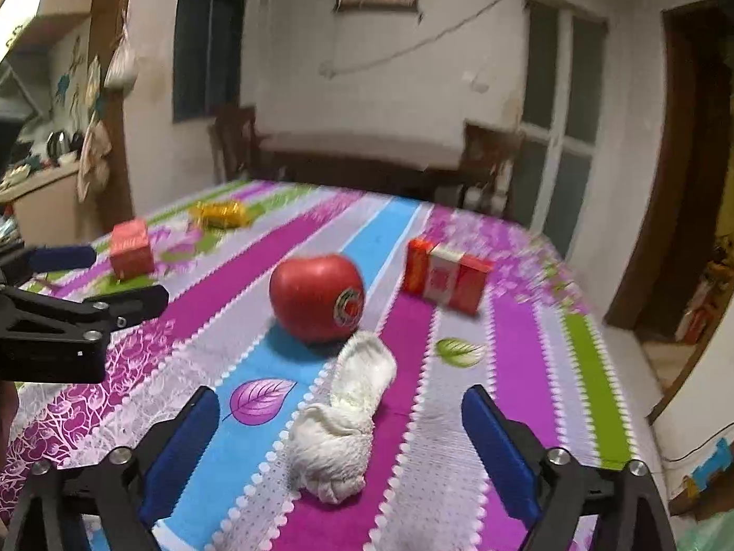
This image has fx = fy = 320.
### In terms of width, is the red apple smaller than 4 cm? Answer yes or no.
no

### For the red apple to reach the crumpled white tissue wad, which vertical direction in the image does it need to move?
down

### The crumpled white tissue wad is the goal; which way does the red apple move relative to the camera: farther or closer?
closer

